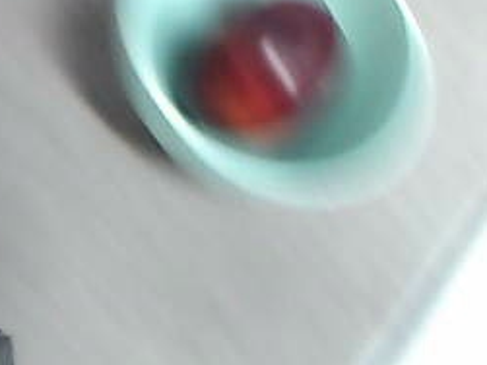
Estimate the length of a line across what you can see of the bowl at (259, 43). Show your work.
Actual size ~ 12.3 cm
Opposite edges: (117, 43), (423, 43)
Size in the image = 423 - 117 = 306 px
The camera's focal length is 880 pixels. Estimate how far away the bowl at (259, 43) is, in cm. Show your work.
Distance = focal length * actual size / size in the image = 880 * 12.3 / 306 = 35.4 cm
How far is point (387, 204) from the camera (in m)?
0.39
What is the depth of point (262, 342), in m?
0.34
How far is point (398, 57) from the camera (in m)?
0.36
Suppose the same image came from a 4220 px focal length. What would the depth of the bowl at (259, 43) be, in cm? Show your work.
Distance = focal length * actual size / size in the image = 4220 * 12.3 / 306 = 169.6 cm
